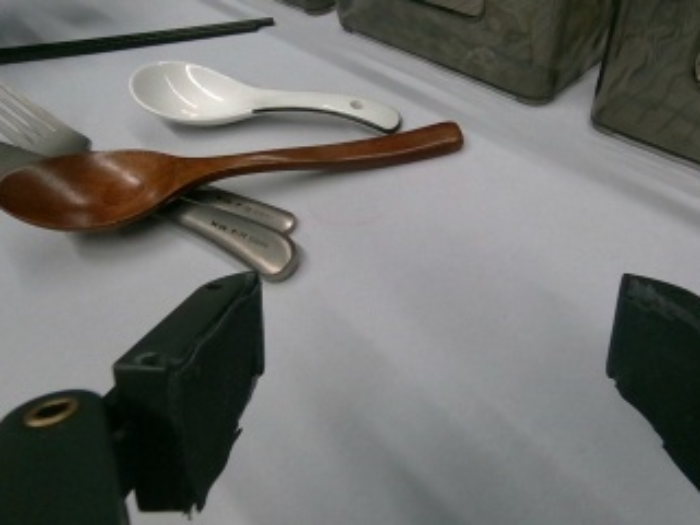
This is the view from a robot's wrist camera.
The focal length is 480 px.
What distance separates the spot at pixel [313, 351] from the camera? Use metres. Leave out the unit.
0.153

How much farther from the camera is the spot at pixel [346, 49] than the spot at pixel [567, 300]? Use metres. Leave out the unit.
0.130

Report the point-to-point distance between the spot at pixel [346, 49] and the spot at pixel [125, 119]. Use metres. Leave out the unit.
0.128

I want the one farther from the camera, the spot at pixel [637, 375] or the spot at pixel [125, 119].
spot at pixel [125, 119]

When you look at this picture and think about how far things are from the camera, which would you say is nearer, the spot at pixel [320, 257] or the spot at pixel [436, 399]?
spot at pixel [436, 399]

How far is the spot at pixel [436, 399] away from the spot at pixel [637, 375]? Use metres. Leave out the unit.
0.061

